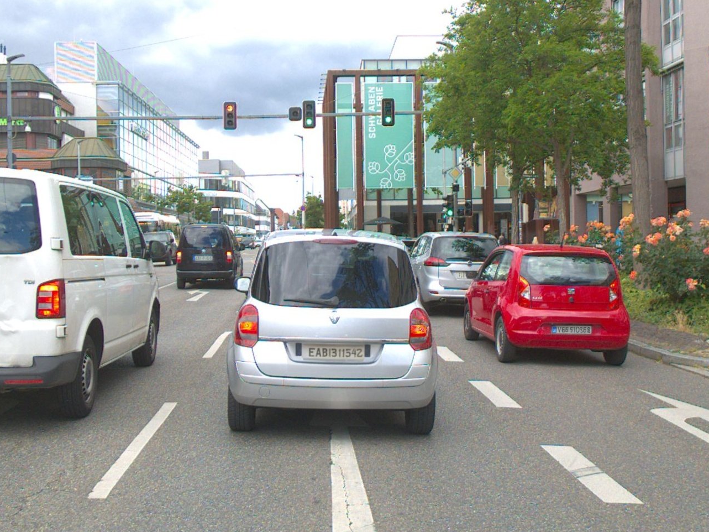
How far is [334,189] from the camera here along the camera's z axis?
64.6 m

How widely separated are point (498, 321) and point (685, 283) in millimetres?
4413

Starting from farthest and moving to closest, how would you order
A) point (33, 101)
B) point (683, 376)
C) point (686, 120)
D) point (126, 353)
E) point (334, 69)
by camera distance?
point (33, 101) → point (334, 69) → point (686, 120) → point (683, 376) → point (126, 353)

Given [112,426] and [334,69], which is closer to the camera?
[112,426]

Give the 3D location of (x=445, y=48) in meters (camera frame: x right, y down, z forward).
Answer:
(3.18, -7.24, 31.07)

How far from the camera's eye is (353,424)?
707cm

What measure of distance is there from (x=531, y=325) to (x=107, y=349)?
17.7 feet

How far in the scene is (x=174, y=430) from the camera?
23.1 ft

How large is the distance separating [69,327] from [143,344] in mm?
2992

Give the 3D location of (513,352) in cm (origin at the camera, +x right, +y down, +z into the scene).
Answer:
(199, 104, 1131)

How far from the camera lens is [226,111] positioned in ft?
113

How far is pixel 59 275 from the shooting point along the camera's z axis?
21.6ft

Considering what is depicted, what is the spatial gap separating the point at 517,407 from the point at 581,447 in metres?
1.49

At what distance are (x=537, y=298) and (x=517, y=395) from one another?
2.46 metres

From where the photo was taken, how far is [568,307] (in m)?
11.1

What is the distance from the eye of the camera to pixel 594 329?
1108cm

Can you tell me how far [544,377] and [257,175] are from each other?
55906 millimetres

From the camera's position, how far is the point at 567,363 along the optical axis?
11.4 m

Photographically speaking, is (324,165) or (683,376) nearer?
(683,376)

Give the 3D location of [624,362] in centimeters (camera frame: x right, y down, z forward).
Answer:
(342, 116, 1142)

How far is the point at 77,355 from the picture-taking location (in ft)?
22.6

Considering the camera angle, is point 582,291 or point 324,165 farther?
point 324,165

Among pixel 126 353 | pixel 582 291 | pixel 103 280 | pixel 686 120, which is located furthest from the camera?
pixel 686 120
